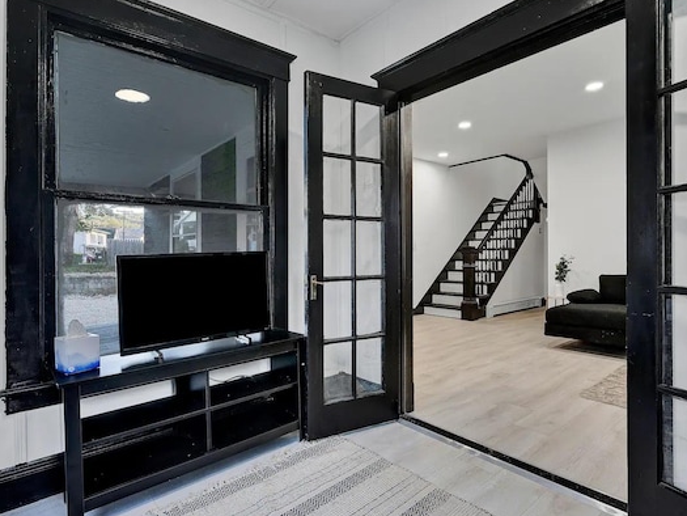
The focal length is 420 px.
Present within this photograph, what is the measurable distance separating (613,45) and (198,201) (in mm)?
3674

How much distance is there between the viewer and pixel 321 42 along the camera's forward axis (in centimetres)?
310

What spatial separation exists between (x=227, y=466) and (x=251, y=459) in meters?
0.14

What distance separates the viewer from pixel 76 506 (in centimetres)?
173

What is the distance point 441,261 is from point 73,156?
6.71m

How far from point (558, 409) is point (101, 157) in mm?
3366

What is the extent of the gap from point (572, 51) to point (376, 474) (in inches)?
150

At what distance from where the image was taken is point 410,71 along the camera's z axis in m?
2.69

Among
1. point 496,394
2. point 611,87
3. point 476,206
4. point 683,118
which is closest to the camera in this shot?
point 683,118

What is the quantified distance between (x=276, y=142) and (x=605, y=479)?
268 cm

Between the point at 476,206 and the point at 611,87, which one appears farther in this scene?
the point at 476,206

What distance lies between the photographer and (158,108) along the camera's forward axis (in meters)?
2.42

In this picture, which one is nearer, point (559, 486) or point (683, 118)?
point (683, 118)

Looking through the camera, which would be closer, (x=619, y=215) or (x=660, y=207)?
(x=660, y=207)

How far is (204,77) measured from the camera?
8.50 ft

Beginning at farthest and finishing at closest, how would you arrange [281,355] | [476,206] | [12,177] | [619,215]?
[476,206] → [619,215] → [281,355] → [12,177]

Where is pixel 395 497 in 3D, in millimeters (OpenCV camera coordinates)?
(249, 1128, 1972)

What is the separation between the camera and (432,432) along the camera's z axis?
104 inches

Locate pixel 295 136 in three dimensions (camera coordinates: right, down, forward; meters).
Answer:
(-0.34, -0.85, 2.91)

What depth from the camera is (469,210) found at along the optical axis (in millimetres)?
8594

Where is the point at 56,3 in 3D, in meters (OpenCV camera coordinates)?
(-1.39, -1.23, 2.03)

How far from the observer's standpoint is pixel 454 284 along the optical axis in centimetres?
760

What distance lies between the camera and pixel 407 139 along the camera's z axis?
294 centimetres
